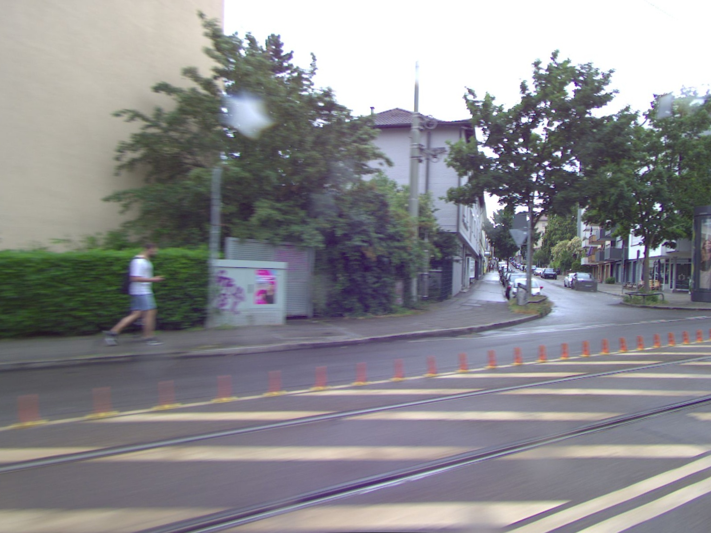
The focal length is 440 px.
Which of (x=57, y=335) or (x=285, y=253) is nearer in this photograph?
(x=57, y=335)

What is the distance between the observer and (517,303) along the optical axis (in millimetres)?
16946

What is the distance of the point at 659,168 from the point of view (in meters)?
22.4

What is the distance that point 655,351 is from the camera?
8.18 m

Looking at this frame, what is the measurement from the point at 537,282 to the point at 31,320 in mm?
22457

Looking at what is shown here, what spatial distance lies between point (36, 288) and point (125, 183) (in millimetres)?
5718

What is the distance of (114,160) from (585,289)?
35.2 m

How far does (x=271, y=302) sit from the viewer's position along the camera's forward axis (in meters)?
11.3

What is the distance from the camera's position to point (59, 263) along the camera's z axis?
357 inches

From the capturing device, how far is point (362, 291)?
44.5 ft

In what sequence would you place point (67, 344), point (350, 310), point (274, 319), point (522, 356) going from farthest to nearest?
point (350, 310) → point (274, 319) → point (67, 344) → point (522, 356)

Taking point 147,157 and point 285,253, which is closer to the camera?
point 285,253

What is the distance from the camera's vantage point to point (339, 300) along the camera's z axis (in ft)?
44.0

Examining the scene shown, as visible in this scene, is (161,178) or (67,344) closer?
(67,344)

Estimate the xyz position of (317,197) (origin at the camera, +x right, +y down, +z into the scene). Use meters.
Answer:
(-1.17, -2.06, 13.75)

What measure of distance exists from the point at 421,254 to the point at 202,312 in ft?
30.5

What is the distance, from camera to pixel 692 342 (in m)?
9.35

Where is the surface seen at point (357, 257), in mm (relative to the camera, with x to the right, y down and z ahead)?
(87, -253, 13344)

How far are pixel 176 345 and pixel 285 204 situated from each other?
6.11 m

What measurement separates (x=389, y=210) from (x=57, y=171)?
29.6ft

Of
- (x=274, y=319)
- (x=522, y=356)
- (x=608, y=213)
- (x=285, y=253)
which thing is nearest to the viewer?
(x=522, y=356)

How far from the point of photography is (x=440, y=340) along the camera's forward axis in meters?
9.78

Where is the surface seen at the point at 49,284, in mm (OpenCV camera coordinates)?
(-5963, 342, 8939)
